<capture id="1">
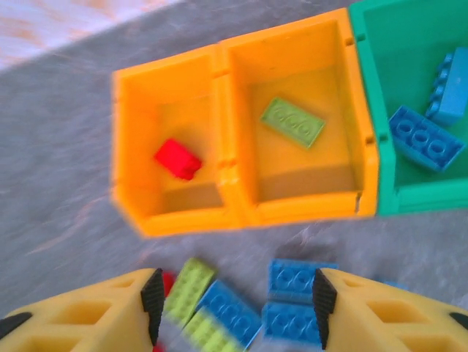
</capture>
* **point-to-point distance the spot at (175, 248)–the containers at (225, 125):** 0.166 metres
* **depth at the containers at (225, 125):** 0.260 metres
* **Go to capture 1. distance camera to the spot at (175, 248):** 0.338 metres
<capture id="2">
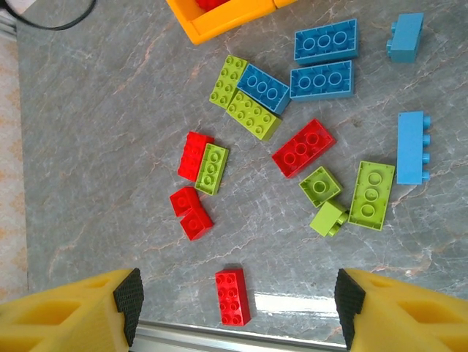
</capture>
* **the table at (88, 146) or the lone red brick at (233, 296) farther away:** The table
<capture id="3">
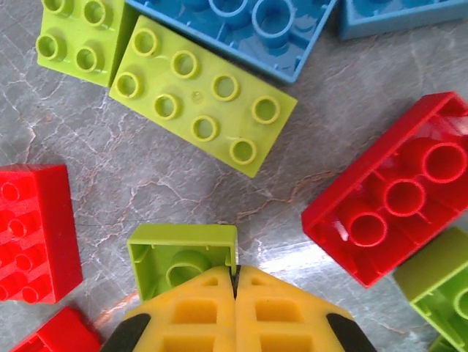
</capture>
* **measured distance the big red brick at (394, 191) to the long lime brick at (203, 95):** 0.076 metres
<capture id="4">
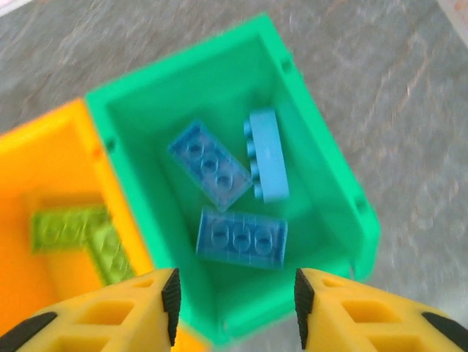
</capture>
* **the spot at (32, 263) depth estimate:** 0.219 metres
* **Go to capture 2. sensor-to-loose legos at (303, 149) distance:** 0.314 metres
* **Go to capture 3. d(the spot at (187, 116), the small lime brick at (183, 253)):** 0.048 metres
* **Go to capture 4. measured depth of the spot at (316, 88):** 0.243 metres
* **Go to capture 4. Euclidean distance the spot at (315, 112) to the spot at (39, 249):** 0.232 metres
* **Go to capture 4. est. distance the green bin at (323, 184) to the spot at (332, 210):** 0.020 metres
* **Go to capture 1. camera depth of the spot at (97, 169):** 0.393 metres
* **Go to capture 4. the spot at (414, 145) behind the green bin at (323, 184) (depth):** 0.052 metres
